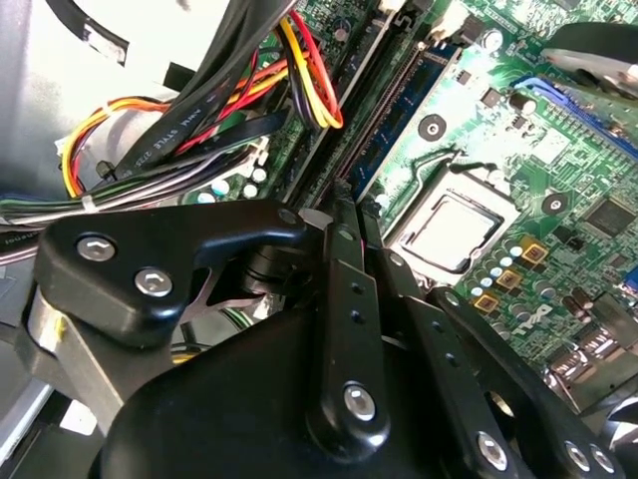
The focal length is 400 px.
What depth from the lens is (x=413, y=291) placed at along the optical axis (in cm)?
11.3

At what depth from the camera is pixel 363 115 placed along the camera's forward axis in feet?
0.526

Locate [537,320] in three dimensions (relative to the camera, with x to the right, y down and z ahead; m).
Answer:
(0.128, 0.048, 0.228)

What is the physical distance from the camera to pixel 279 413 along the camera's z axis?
63mm

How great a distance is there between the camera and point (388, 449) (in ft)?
0.214

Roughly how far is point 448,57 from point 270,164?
0.080 metres

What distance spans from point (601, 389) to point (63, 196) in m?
0.295

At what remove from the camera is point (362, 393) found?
0.066m

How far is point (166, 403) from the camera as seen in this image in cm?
5.7

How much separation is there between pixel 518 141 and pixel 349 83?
0.087 meters

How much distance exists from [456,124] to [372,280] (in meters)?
0.099

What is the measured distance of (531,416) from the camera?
0.287 feet

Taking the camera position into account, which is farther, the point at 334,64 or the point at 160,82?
the point at 334,64

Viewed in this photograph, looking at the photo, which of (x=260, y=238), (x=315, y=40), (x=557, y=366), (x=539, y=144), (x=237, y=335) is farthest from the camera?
(x=557, y=366)

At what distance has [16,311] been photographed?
0.195 metres

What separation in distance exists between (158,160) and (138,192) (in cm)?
1.1

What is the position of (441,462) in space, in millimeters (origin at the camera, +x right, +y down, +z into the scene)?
(21, 38, 66)

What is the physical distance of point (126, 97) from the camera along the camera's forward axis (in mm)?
150

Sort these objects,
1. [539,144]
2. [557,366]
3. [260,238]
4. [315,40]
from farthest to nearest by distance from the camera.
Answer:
1. [557,366]
2. [539,144]
3. [315,40]
4. [260,238]

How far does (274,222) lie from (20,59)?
151 mm

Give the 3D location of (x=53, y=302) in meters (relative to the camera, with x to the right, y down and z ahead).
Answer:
(-0.047, 0.012, 0.069)

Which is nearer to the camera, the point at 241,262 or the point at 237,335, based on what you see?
the point at 237,335

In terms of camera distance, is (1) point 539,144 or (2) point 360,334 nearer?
(2) point 360,334
